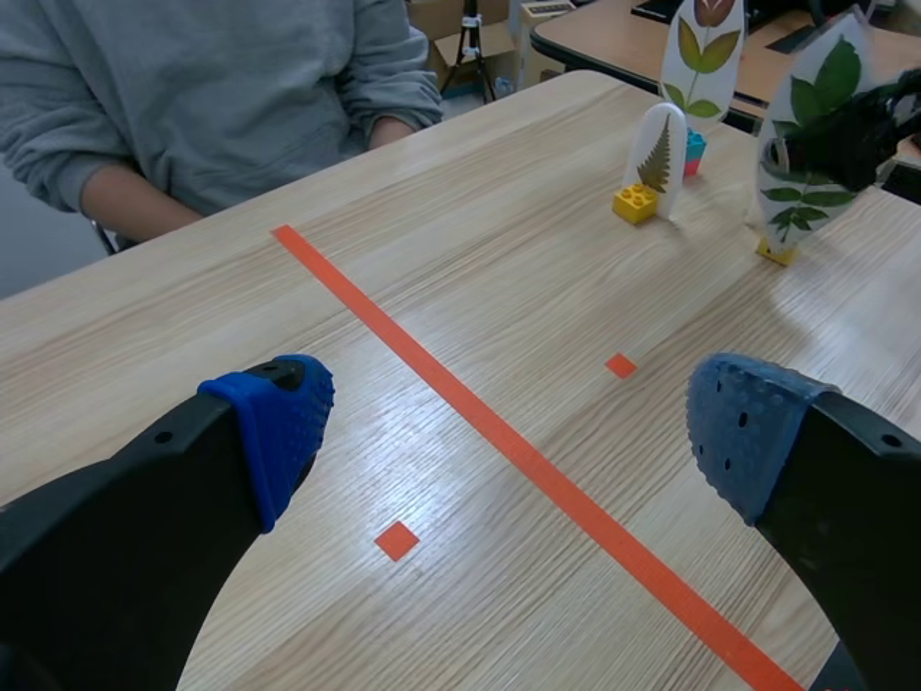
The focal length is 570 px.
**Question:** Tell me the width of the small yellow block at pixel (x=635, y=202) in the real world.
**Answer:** Somewhere near 42mm.

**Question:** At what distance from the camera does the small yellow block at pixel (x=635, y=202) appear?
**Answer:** I'd estimate 559mm.

